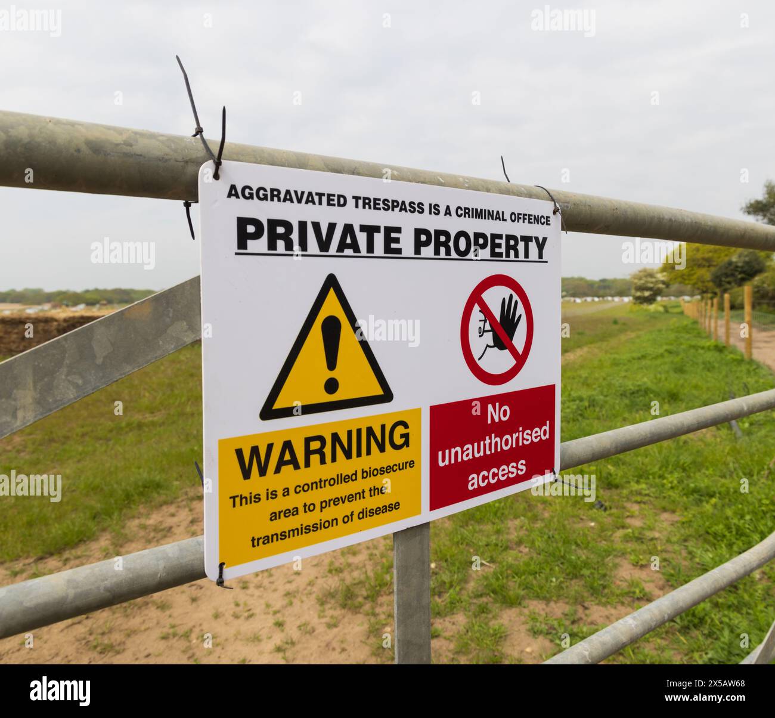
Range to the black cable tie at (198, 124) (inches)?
20.4in
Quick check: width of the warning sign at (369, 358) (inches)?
15.9in
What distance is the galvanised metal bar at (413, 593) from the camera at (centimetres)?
64.5cm
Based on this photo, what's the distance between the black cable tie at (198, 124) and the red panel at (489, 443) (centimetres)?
39.8cm
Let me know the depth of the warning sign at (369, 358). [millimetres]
598mm
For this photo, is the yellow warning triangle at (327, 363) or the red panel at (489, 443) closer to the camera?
the yellow warning triangle
